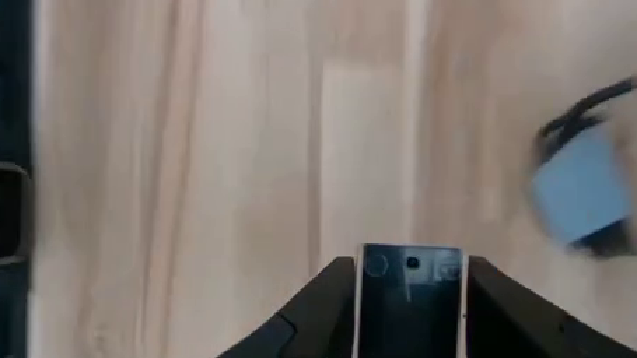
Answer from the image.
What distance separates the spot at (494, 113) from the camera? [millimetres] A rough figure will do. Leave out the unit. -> 240
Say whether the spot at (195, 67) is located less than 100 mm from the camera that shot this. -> no
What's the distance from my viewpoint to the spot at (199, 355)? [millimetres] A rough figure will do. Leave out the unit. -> 233
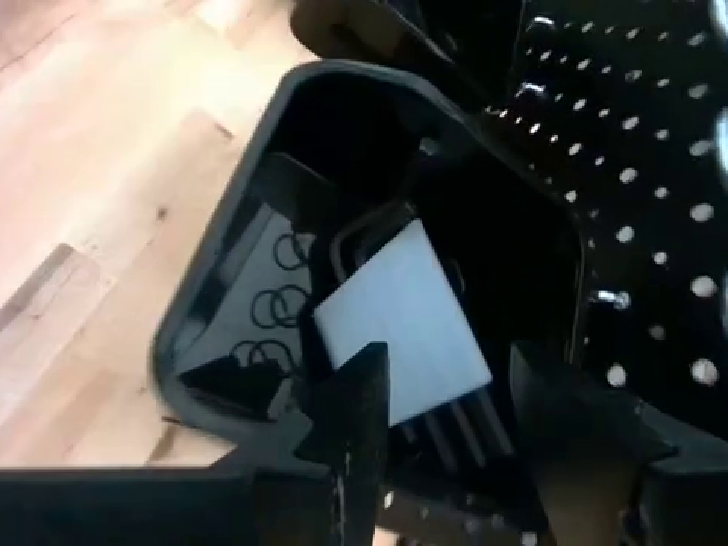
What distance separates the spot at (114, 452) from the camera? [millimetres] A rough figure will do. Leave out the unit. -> 346
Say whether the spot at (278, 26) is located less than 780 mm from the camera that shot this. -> yes
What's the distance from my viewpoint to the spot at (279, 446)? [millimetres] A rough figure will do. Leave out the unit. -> 61
